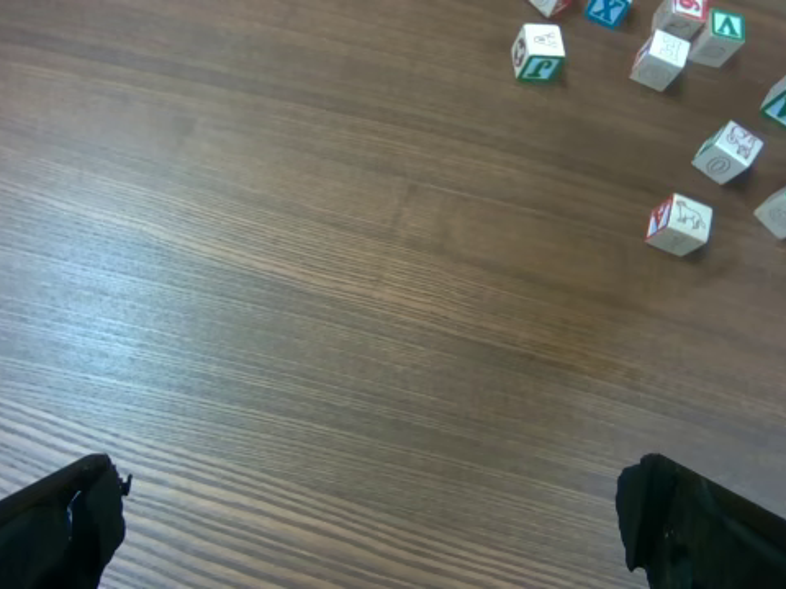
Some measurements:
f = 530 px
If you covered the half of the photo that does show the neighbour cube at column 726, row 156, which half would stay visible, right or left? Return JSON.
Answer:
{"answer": "left"}
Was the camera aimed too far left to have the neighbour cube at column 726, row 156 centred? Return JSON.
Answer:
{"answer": "yes"}
